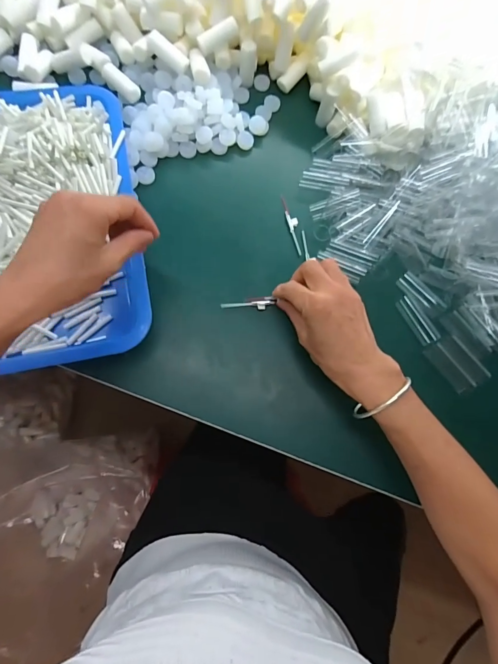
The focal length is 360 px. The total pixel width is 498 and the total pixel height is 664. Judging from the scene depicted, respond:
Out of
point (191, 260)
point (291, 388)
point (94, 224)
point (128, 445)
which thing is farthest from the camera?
point (128, 445)

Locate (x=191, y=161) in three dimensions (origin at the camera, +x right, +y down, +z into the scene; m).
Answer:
(-0.073, -0.215, 0.454)

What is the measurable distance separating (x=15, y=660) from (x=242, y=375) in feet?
1.695

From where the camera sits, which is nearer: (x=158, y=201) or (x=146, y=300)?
(x=146, y=300)

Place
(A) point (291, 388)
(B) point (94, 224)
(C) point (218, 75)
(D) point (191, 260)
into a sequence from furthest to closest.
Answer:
(C) point (218, 75) > (D) point (191, 260) > (A) point (291, 388) > (B) point (94, 224)

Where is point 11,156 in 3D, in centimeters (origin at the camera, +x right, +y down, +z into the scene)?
(-24.5, -18.1, 37.1)

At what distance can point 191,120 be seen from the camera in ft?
1.415

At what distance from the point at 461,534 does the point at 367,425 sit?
0.371ft

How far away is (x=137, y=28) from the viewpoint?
1.488ft

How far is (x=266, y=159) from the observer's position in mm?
465

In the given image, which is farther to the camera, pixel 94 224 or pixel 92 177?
pixel 92 177

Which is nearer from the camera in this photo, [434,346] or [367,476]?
[367,476]

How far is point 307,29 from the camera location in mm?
428

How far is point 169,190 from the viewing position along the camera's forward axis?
440 millimetres

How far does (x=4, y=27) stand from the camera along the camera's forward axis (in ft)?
1.466

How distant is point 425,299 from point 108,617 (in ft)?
1.606

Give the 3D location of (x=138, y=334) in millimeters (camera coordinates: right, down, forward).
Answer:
(-109, 3, 358)

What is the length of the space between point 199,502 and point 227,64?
62.1 cm

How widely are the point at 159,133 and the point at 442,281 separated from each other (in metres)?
0.377

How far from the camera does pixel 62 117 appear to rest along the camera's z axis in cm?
41.5

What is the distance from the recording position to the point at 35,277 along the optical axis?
0.250 meters

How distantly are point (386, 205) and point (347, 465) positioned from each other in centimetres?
28.5

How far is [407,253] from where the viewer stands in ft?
1.388
